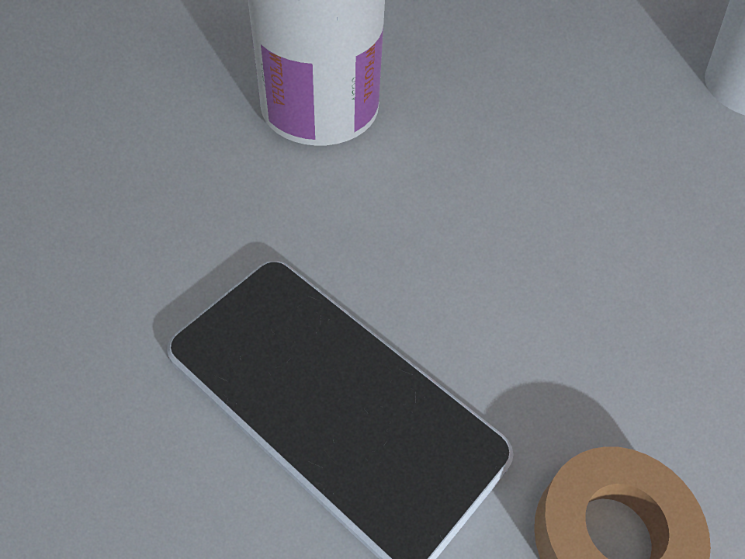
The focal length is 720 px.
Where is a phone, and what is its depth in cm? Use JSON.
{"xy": [342, 412], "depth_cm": 30.9}
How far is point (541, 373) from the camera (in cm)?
33.3
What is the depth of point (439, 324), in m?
0.346
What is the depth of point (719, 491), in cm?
30.4
